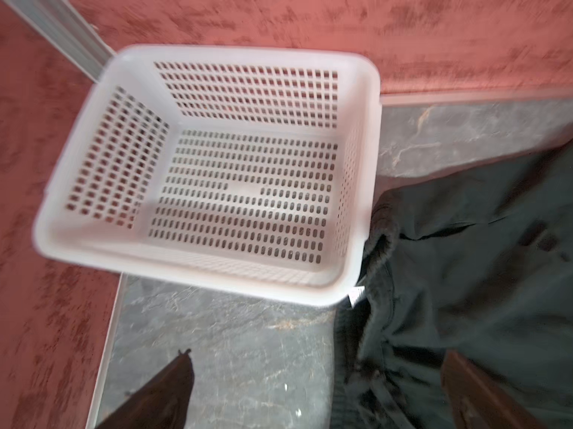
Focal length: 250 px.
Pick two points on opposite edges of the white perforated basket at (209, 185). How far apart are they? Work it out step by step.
Actual span ≈ 26.8 cm
Edge pixels: (192, 284), (230, 47)
Span in the image = √((230 − 192)² + (284 − 47)²) = 240 px
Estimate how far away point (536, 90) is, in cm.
37.7
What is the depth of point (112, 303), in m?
0.400
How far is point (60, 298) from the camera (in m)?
0.323
